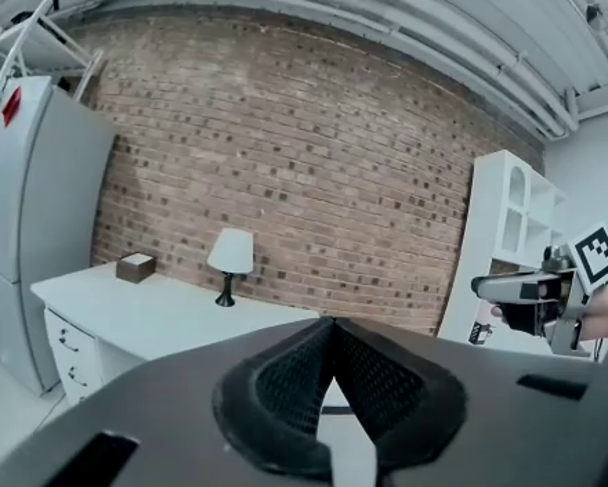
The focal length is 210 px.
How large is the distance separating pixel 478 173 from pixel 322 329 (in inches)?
60.39

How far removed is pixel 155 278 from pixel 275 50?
1.48 metres

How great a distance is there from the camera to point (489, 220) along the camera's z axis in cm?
92.2

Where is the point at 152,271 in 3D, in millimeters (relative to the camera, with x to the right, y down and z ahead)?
(-835, 173, 1057)

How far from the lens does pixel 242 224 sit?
42.99 inches

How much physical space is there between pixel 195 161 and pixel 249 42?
82.3 cm

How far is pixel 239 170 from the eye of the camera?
41.44 inches

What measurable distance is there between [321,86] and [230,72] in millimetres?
552

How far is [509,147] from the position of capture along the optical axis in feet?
3.71

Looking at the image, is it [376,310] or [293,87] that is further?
[376,310]

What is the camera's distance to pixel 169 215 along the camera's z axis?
106.2 centimetres

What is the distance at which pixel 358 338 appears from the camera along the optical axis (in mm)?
90

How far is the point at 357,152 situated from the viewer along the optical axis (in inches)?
42.23

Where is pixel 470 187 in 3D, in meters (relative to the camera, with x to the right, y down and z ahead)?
(1.158, -0.367, 1.144)

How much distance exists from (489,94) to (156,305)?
2.54 meters

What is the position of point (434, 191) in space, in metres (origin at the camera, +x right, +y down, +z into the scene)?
(0.824, -0.316, 1.131)

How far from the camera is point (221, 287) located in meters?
1.13

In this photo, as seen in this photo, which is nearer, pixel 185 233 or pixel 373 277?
pixel 185 233

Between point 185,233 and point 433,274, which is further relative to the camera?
point 433,274

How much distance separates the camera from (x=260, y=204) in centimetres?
108.2

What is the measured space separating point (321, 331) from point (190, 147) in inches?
49.22
